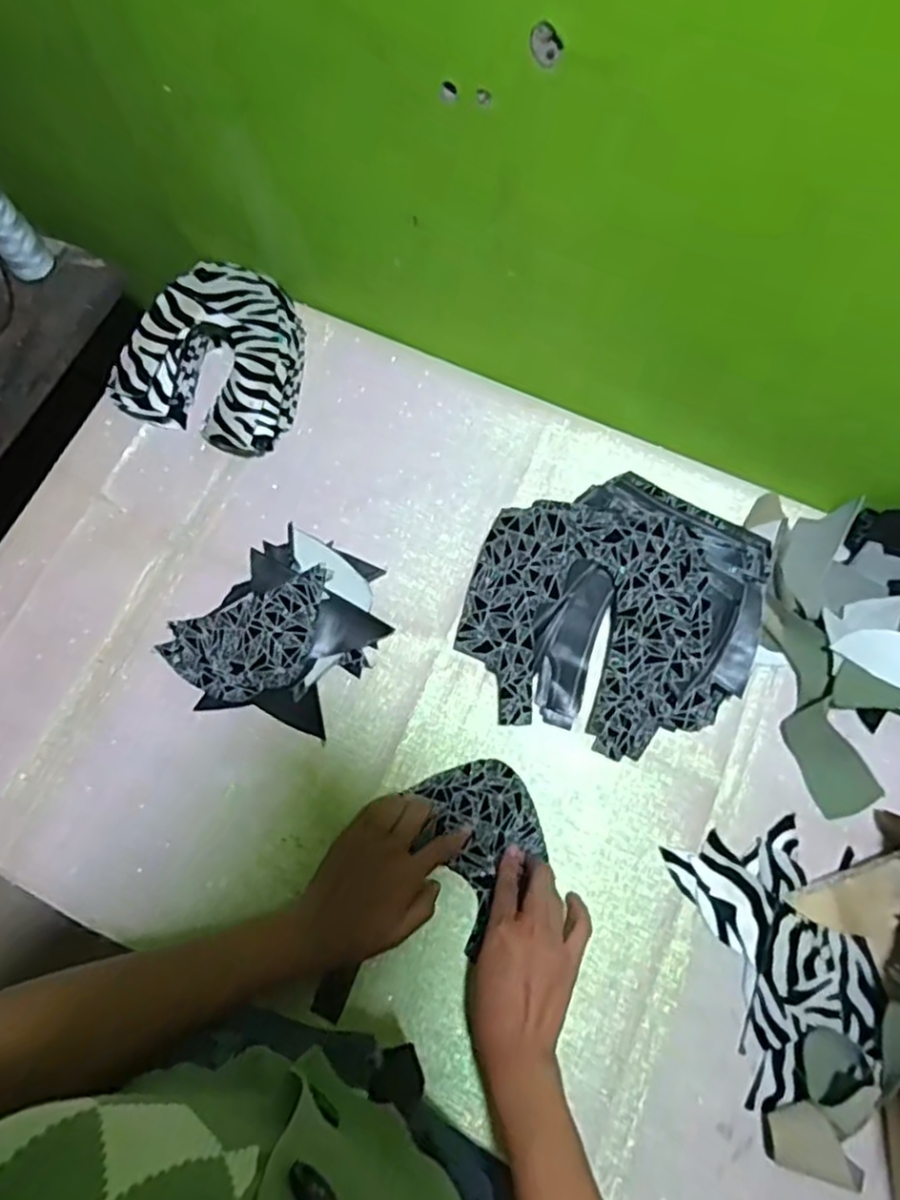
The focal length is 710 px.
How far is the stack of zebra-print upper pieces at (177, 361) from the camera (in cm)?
70.7
